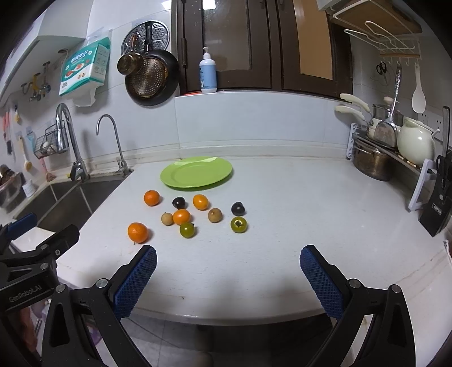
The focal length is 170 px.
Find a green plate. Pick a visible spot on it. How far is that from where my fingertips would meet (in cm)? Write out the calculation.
Where the fingertips would meet: at (229, 241), depth ≈ 12.9 cm
Green plate: at (195, 171), depth ≈ 53.8 cm
Forward = object depth - fingertip depth = 53.8 - 12.9 = 40.9 cm
Right of the fingertips ≈ -10.5 cm
Down from the fingertips ≈ -10.7 cm
Total distance = sqrt(forward^2 + right^2 + down^2) = sqrt(40.9^2 + (-10.5)^2 + (-10.7)^2) = 43.6 cm
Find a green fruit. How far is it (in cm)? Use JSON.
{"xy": [239, 224], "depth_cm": 30.1}
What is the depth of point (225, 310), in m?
0.187
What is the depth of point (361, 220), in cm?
30.8
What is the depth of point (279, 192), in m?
0.425
